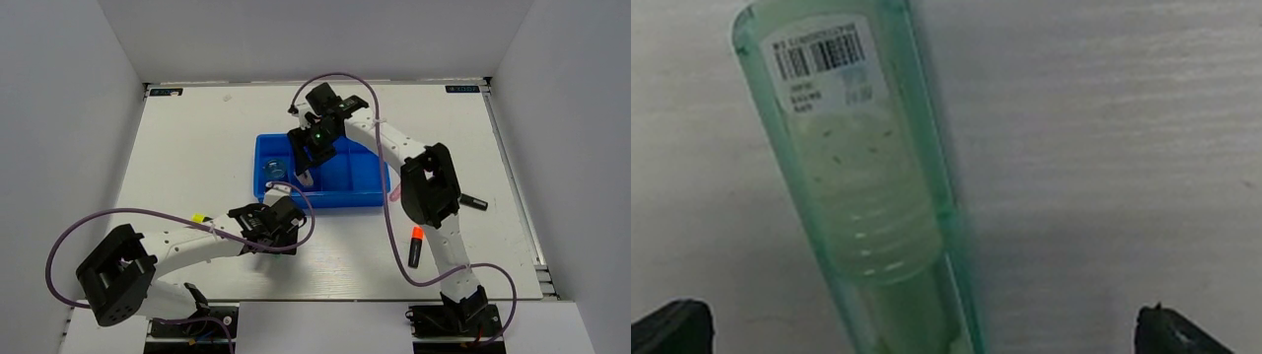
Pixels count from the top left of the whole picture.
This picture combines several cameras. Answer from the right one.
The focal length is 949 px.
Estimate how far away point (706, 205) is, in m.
0.165
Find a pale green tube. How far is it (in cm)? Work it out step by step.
Location: (863, 198)
Opposite edges: (802, 226), (954, 186)
Apparent size = √((954 - 802)² + (226 - 186)²) = 157 px
Physical size ≈ 2.6 cm
Distance from the camera = focal length · physical size / apparent size = 949 · 2.6 / 157 = 15.7 cm
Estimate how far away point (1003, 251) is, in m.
0.168
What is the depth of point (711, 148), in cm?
16.1
